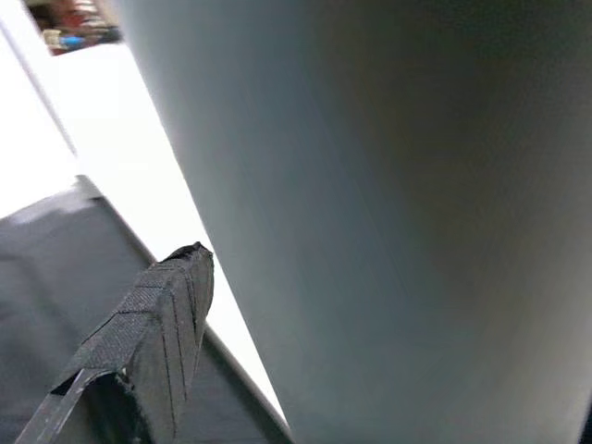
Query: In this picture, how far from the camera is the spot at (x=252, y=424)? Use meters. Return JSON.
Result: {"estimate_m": 0.168}
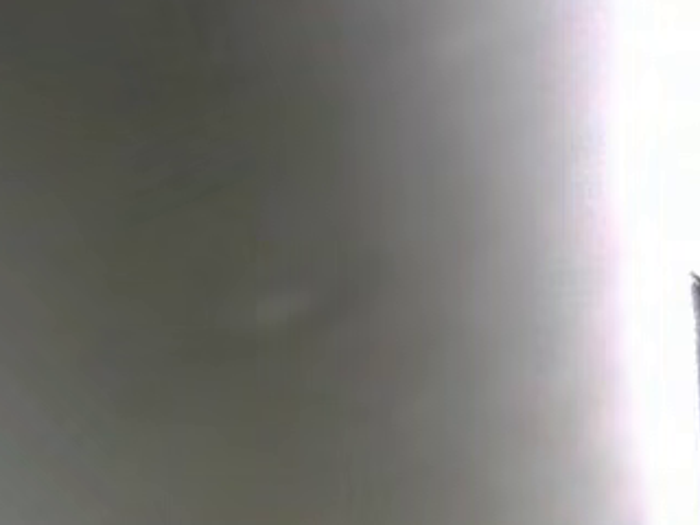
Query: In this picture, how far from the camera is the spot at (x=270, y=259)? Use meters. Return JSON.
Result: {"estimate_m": 0.038}
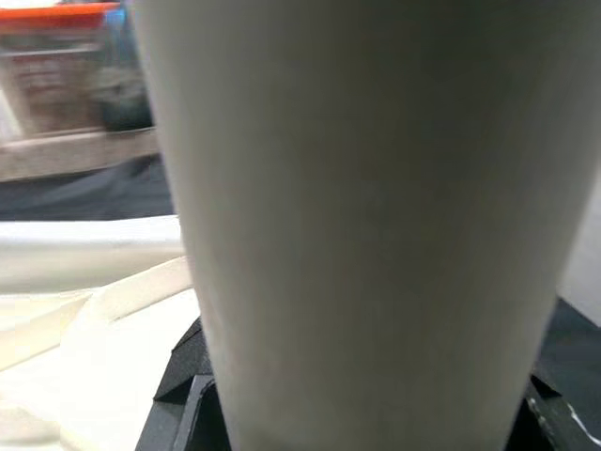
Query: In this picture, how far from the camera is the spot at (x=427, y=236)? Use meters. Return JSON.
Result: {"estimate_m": 0.044}
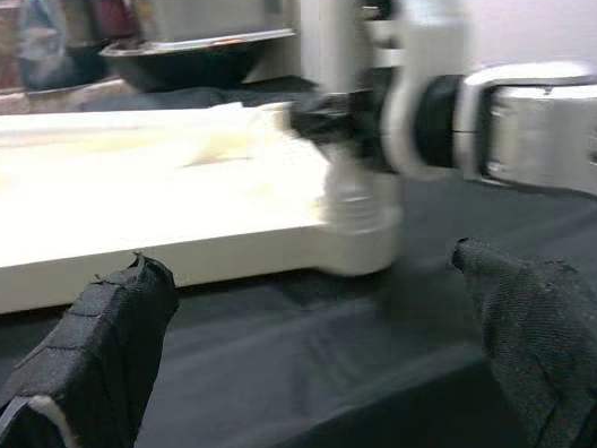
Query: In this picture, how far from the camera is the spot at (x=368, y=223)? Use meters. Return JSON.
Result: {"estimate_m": 0.295}
